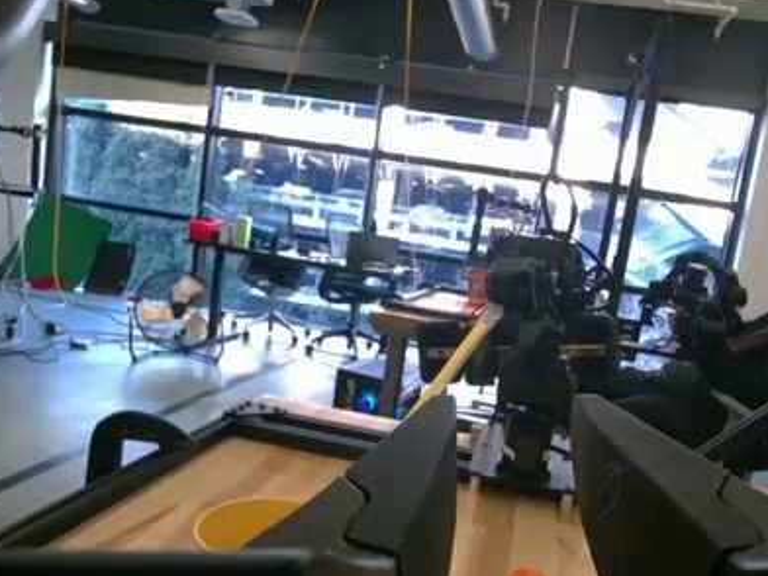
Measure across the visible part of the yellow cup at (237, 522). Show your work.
Actual size ~ 5.9 cm
Edges: (197, 540), (290, 500)
Size in the image = sqrt((290 - 197)**2 + (540 - 500)**2) = 101 px
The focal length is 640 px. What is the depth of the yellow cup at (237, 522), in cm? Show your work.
Depth = focal length * actual size / size in the image = 640 * 5.9 / 101 = 37.4 cm
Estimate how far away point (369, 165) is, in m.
4.53
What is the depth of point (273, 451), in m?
0.76
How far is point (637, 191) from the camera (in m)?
4.20
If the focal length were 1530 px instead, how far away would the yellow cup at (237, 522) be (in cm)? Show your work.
Depth = focal length * actual size / size in the image = 1530 * 5.9 / 101 = 89.4 cm
